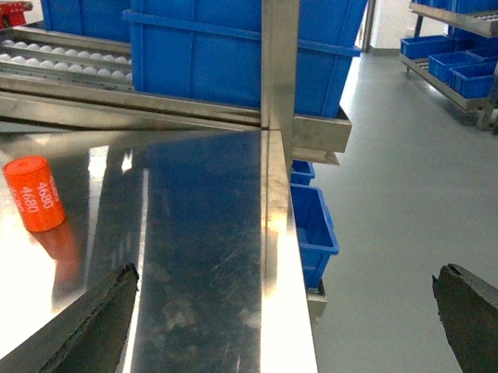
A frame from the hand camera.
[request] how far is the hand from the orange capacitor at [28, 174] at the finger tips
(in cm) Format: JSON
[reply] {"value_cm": 41.8}
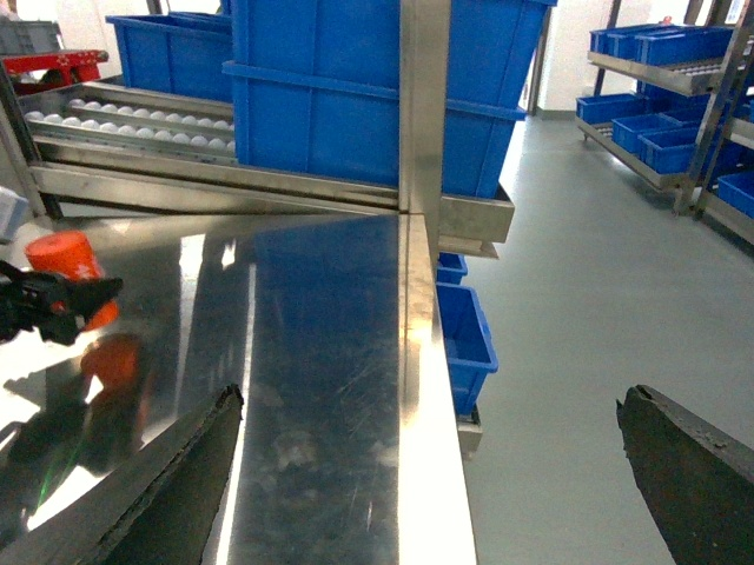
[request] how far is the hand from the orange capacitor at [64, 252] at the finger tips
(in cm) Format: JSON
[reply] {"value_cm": 42.6}
